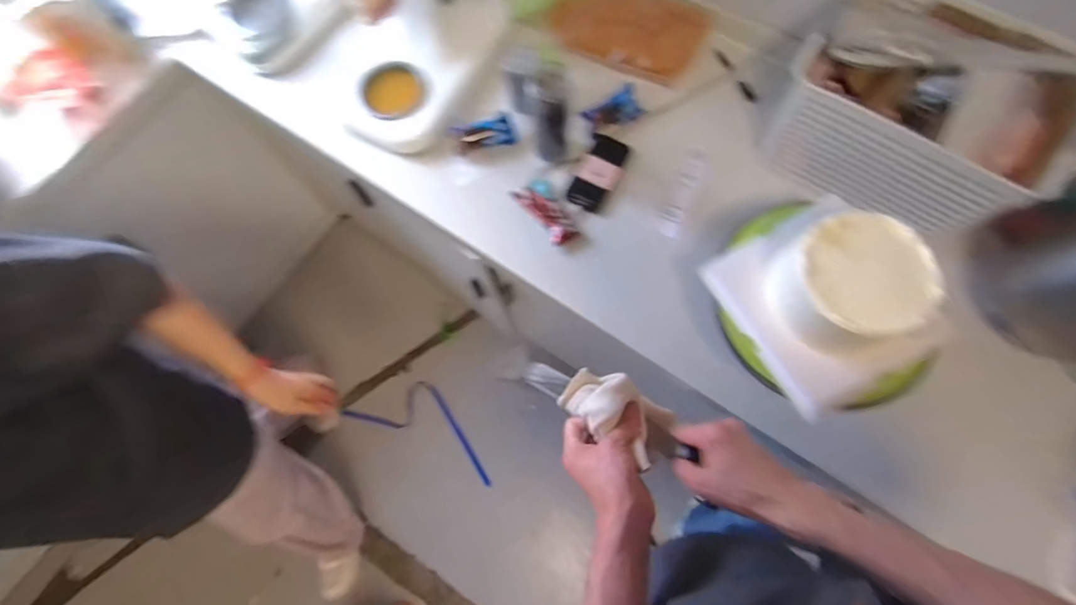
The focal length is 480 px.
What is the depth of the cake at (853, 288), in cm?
60.0
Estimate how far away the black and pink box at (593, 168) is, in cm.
87.1
